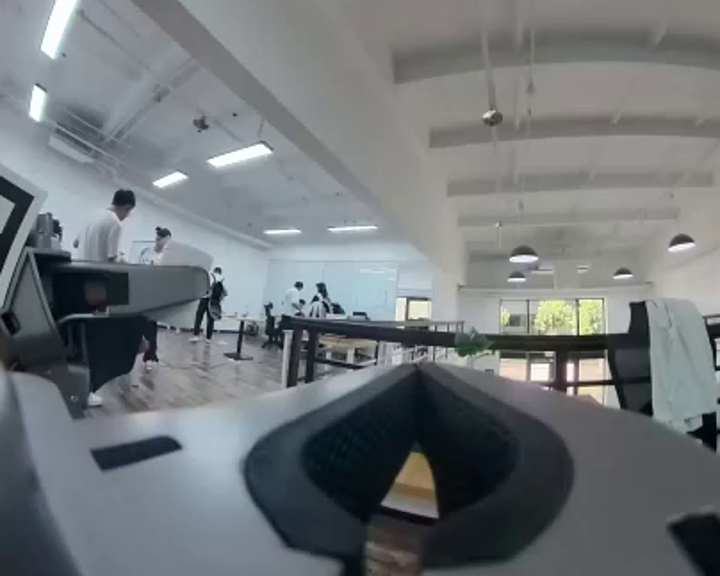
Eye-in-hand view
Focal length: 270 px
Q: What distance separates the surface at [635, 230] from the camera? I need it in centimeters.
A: Looks like 404.4 centimeters.
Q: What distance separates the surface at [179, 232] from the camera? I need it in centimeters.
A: Looks like 554.4 centimeters.
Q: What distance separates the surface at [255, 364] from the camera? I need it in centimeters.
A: Looks like 434.4 centimeters.
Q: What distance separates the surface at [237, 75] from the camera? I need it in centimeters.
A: Looks like 114.8 centimeters.
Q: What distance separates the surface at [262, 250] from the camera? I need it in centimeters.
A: Looks like 701.4 centimeters.
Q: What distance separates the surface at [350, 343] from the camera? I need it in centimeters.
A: Looks like 285.9 centimeters.
